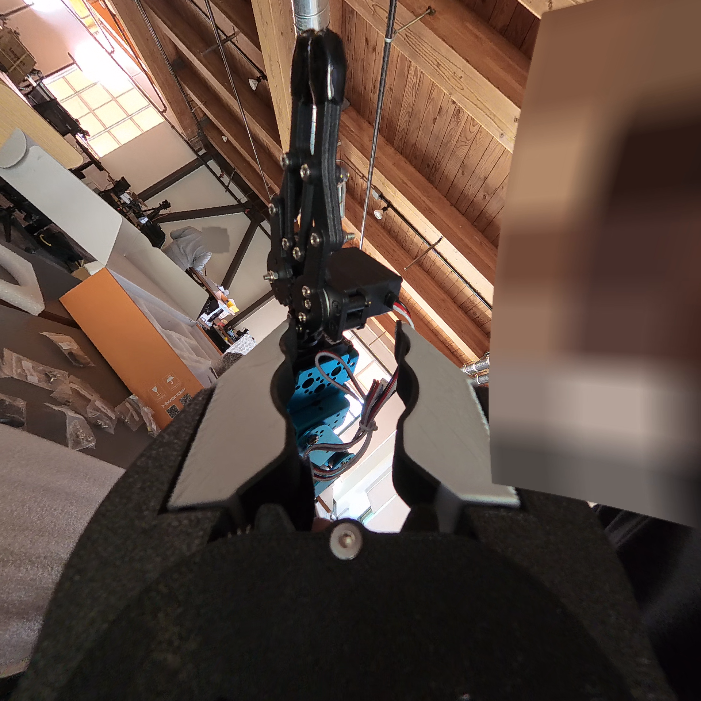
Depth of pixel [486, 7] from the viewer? Roughly 5.6 ft from the viewpoint.
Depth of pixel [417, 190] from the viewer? Roughly 9.6 ft from the viewpoint.
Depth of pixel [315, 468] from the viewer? Roughly 0.6 ft from the viewpoint.
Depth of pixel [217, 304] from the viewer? Roughly 15.6 ft from the viewpoint.
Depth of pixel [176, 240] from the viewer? Roughly 13.6 ft from the viewpoint.
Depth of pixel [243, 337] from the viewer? Roughly 2.6 ft from the viewpoint.
